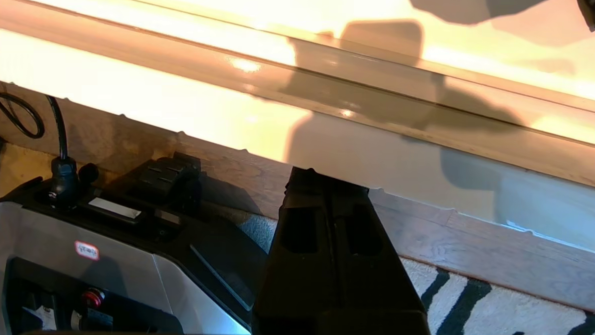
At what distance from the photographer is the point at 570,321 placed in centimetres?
55.0

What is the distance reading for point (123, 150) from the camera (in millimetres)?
626

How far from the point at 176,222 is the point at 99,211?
0.097 metres

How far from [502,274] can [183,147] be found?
602 mm

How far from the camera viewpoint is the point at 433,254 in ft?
1.855

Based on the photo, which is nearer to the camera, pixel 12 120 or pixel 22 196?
pixel 22 196

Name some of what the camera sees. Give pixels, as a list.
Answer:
- umbrella (594, 4)

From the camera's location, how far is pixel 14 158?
2.300 feet

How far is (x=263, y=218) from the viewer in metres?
0.615

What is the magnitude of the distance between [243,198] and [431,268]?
0.363 metres

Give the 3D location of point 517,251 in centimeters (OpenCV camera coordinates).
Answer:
(36.2, 13.8, 53.3)

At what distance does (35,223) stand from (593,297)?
0.836 metres

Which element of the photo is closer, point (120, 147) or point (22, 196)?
point (22, 196)

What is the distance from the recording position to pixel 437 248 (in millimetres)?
560

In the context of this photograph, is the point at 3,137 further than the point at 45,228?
Yes

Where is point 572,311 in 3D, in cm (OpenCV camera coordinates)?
(46.2, 24.1, 54.6)

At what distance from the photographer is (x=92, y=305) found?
1.378 ft

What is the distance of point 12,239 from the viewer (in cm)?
41.1
